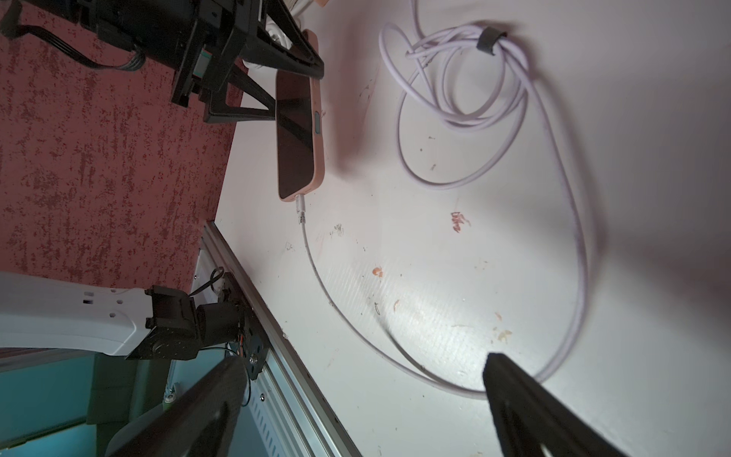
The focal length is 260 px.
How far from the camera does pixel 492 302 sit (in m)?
0.185

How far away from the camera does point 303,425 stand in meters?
0.318

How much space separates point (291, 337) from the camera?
353 millimetres

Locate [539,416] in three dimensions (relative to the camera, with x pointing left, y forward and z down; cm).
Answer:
(-4.6, 6.9, 4.6)

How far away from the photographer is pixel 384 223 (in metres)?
0.257

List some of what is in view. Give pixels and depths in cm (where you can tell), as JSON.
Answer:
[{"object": "charging cable", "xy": [580, 242]}, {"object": "phone", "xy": [296, 138], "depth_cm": 24.4}]

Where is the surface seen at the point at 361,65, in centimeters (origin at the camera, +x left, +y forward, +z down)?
(0.5, 29.4, -17.6)

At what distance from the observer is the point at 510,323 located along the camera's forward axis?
17.7cm

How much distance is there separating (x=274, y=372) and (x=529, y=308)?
0.347m

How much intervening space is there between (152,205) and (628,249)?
738mm

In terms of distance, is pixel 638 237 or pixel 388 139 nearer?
pixel 638 237

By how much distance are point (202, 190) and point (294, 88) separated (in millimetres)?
478

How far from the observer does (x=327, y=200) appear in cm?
32.0

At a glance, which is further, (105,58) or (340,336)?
(105,58)

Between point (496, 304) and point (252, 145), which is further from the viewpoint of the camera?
point (252, 145)

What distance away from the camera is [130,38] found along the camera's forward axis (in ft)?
0.566

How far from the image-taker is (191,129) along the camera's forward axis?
0.544m

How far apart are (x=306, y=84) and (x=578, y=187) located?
226 millimetres
